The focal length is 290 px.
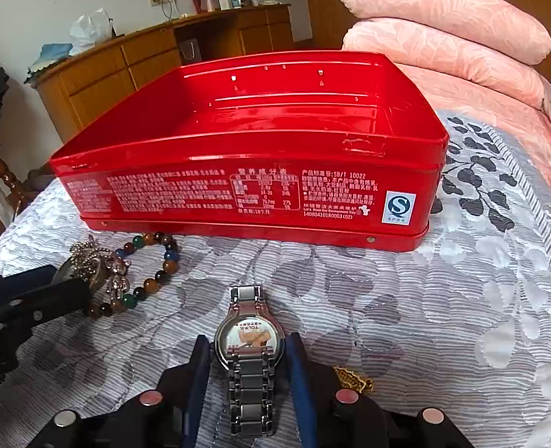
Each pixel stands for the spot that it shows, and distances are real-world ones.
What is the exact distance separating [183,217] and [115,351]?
87mm

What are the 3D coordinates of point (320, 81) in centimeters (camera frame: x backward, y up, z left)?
(-30.6, 16.4, -5.3)

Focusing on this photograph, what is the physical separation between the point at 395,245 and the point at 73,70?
159.8 centimetres

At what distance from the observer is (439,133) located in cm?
12.0

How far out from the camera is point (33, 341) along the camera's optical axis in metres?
0.127

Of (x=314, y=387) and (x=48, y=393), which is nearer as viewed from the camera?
(x=314, y=387)

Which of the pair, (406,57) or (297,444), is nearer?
(297,444)

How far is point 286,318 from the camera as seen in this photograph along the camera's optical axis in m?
0.131

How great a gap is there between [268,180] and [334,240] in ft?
0.164

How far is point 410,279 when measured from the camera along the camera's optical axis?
14.0 cm

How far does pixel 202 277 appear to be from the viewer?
0.157 meters

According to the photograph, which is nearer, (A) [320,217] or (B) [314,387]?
(B) [314,387]

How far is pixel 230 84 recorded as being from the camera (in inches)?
12.84

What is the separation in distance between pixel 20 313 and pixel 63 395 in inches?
2.01

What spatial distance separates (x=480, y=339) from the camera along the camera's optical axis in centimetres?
10.8

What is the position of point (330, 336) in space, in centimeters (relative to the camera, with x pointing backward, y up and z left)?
(-12.2, -4.9, -2.5)

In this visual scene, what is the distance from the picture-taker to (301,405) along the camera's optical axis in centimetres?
7.7
